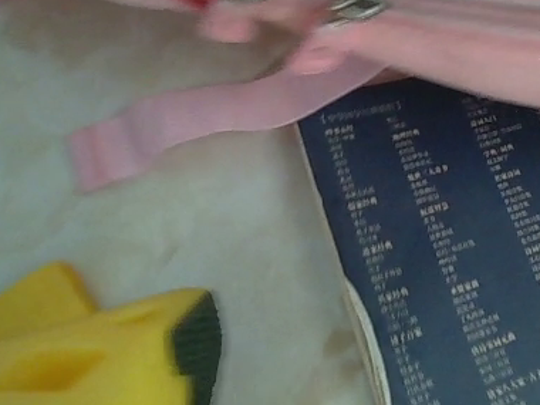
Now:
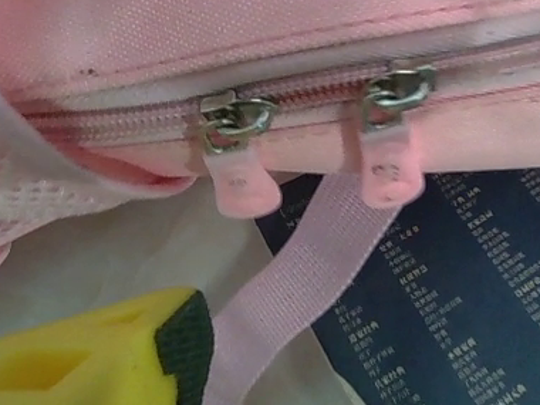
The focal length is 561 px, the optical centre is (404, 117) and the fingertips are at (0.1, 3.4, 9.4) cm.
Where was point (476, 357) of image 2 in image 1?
[477, 298]
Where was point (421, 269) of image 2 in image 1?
[442, 205]
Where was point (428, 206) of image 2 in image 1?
[460, 148]
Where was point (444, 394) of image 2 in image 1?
[440, 323]
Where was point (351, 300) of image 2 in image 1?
[372, 217]
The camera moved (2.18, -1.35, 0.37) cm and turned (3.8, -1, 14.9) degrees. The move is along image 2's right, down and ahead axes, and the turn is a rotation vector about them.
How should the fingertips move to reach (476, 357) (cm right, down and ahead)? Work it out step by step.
Match in image 1: (477, 298)
Lens distortion: small
With the camera's turn undone = (477, 298) rotated by (-3.8, 1, -14.9) degrees = (539, 313)
Shift in x = 539 - 476 = 63 px
Pixels from centre = 539 - 404 = 135 px
Depth = (focal length · move right - pixels from centre · move ahead) / shift = (561 · 2.18 - 135 · 0.37) / 63 = (1222.98 - 49.95) / 63 = 1173.03 / 63 = 18.6 cm
Right of the camera = (x - centre x) · depth / focal length = (476 - 404) · 18.6 / 561 = 2.4 cm
Down from the camera = (y - centre y) · depth / focal length = (357 - 117) · 18.6 / 561 = 8.0 cm
From the fingertips = (right, down, depth) - fingertips = (2.4, 8.0, 18.6) - (0.1, 3.4, 9.4) = (2.3, 4.6, 9.2) cm
Is that point where the fingertips would close? no
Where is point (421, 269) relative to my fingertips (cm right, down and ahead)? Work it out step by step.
Match in image 1: (442, 205)
Lens distortion: small
With the camera's turn undone = (442, 205) rotated by (-3.8, 1, -14.9) degrees = (479, 229)
Shift in x = 479 - 421 = 58 px
Pixels from centre = 479 - 404 = 75 px
Depth = (focal length · move right - pixels from centre · move ahead) / shift = (561 · 2.18 - 75 · 0.37) / 58 = (1222.98 - 27.75) / 58 = 1195.23 / 58 = 20.6 cm
Right of the camera = (x - centre x) · depth / focal length = (421 - 404) · 20.6 / 561 = 0.6 cm
Down from the camera = (y - centre y) · depth / focal length = (269 - 117) · 20.6 / 561 = 5.6 cm
From the fingertips = (right, down, depth) - fingertips = (0.6, 5.6, 20.6) - (0.1, 3.4, 9.4) = (0.5, 2.2, 11.2) cm
Is that point where the fingertips would close? no
